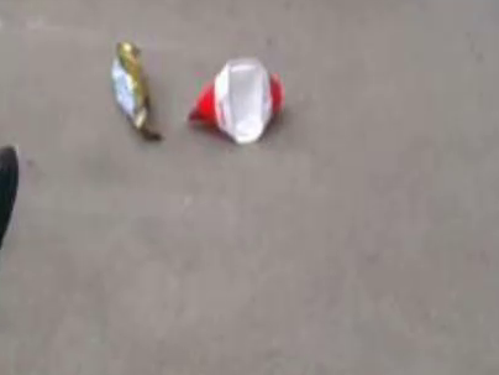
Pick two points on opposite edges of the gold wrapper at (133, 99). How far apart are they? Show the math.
True span ≈ 15.8 cm
Opposite edges: (120, 42), (141, 135)
Apparent span = √((141 − 120)² + (135 − 42)²) = 95 px
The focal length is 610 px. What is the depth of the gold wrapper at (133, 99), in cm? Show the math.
Distance = focal length × true span ÷ apparent span = 610 × 15.8 ÷ 95 = 101.5 cm
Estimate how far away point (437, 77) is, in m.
1.10
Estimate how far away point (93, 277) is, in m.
0.72
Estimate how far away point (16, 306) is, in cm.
68.2
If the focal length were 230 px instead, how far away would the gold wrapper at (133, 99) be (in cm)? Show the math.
Distance = focal length × true span ÷ apparent span = 230 × 15.8 ÷ 95 = 38.3 cm
